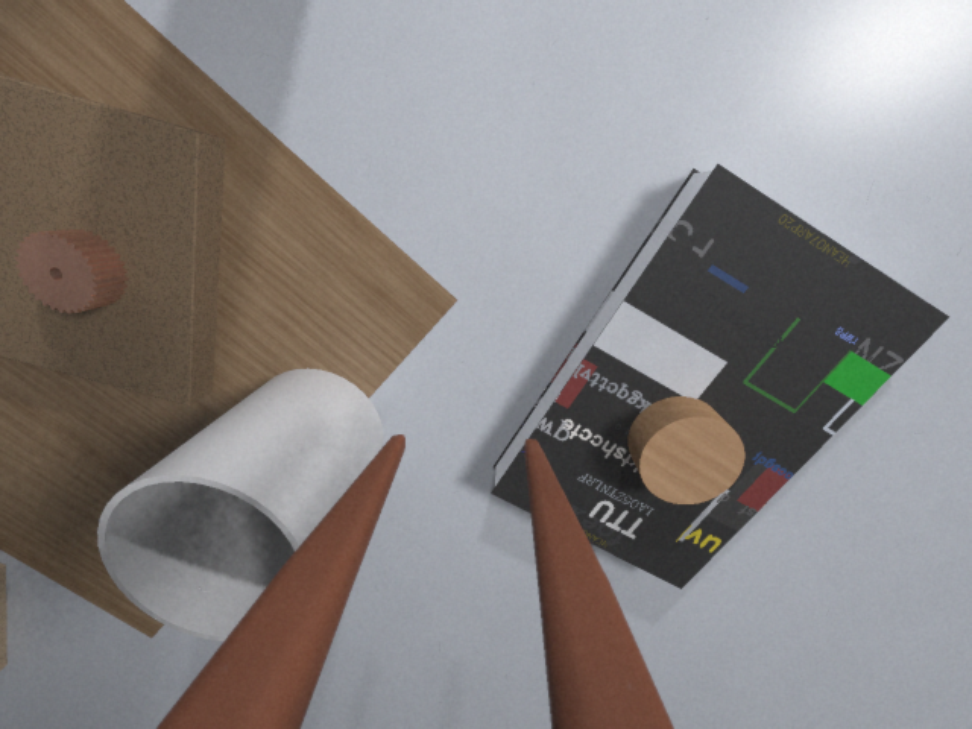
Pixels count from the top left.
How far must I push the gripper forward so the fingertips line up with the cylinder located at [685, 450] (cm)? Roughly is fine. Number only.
5

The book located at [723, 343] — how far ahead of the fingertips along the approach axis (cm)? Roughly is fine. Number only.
8

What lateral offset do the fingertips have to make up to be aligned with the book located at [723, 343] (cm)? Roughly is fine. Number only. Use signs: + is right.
13

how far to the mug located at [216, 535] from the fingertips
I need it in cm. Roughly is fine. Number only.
17

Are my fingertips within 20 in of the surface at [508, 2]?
yes

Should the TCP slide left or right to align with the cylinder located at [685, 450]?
right

